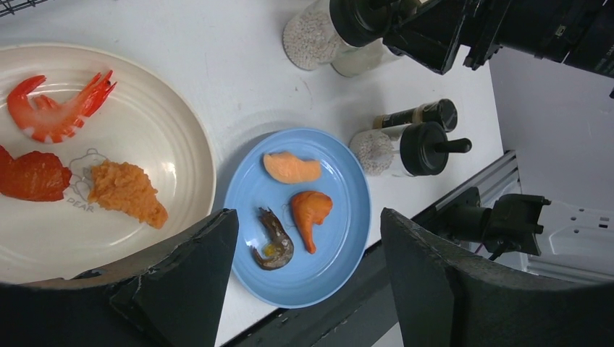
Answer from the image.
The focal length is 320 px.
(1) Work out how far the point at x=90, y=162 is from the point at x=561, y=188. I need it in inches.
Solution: 34.6 in
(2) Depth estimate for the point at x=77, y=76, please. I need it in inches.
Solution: 9.7 in
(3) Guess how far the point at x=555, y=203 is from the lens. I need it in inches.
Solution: 17.1 in
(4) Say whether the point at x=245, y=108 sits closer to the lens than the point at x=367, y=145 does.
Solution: Yes
